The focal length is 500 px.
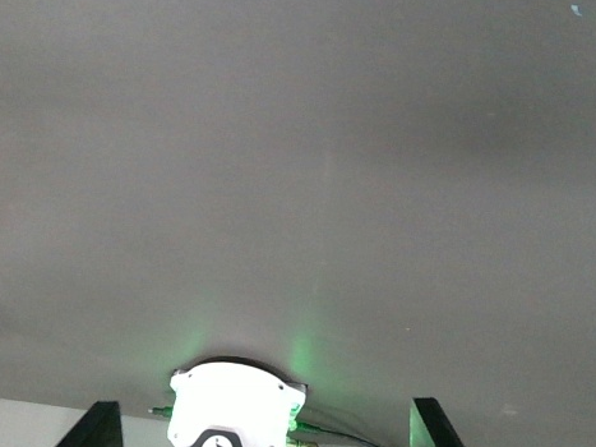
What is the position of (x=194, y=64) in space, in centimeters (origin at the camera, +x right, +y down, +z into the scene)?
(-7.1, -10.9, 34.4)

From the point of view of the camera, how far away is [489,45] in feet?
1.016

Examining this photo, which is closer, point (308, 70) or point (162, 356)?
point (308, 70)

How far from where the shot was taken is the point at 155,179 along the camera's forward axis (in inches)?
16.73

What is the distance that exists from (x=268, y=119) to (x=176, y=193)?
0.118m

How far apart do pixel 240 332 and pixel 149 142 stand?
0.272 meters

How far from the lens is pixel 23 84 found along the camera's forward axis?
37.3cm

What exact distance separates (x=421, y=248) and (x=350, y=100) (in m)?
0.162

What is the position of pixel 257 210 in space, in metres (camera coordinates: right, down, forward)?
(-0.036, -0.011, 0.434)

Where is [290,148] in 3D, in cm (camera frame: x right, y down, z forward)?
(-0.6, -5.7, 38.4)

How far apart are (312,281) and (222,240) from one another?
9.9cm

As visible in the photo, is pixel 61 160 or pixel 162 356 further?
pixel 162 356

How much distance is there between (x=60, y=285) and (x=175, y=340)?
0.491 ft

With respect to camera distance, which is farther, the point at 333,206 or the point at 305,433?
the point at 305,433

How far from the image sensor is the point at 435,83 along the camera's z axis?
13.05 inches

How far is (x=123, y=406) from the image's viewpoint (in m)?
0.788

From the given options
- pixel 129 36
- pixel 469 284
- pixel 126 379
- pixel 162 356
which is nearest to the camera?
pixel 129 36

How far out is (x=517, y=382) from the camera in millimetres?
584

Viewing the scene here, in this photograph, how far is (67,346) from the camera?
665 mm

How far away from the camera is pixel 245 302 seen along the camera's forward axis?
535mm

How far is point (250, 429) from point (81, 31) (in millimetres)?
471

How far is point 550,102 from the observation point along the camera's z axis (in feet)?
1.082

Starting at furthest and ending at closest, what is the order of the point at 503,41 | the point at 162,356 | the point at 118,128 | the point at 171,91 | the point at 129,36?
the point at 162,356
the point at 118,128
the point at 171,91
the point at 129,36
the point at 503,41
